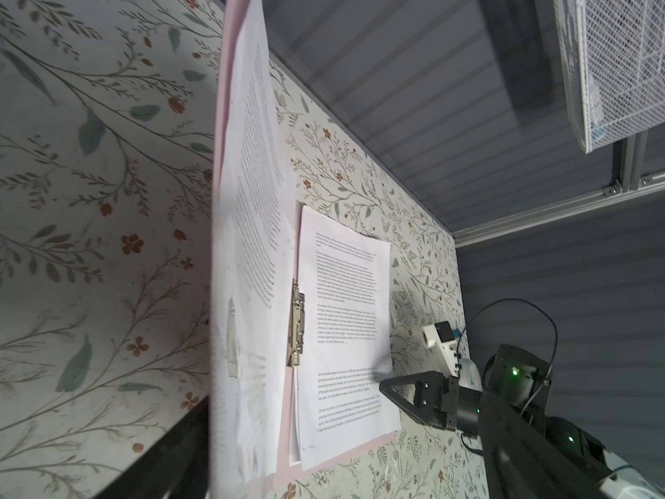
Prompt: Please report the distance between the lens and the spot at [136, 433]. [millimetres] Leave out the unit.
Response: 221

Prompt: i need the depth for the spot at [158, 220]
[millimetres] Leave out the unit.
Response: 268

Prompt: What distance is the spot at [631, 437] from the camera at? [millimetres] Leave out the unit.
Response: 569

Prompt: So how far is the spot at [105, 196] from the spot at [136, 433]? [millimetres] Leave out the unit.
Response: 177

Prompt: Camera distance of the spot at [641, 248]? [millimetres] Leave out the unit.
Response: 645

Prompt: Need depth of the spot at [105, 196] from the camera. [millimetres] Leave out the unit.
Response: 243

